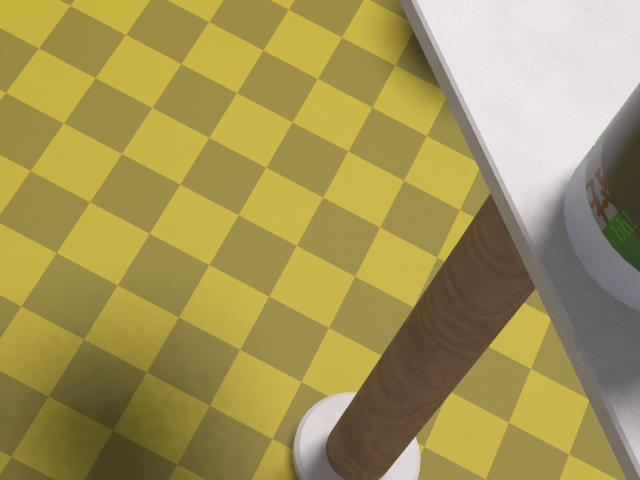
**Can you measure the point at <350, 379> to the point at <539, 2>? [millimeters] Answer in JSON.**
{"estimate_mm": 276}

**Depth-wise, which is further back, the point at <539, 2> or the point at <591, 420>? Answer in JSON.**
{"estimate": "point at <591, 420>"}

**What depth would a depth sensor at the camera report for the point at <606, 224>? [millimeters] Answer in JSON.**
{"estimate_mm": 367}

**Looking at this photo, what's the depth of the point at <350, 379>? [millimeters] Answer in JSON.**
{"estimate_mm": 660}

**which is deeper the point at <568, 194> or the point at <352, 231>
Answer in JSON.**
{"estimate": "point at <352, 231>"}

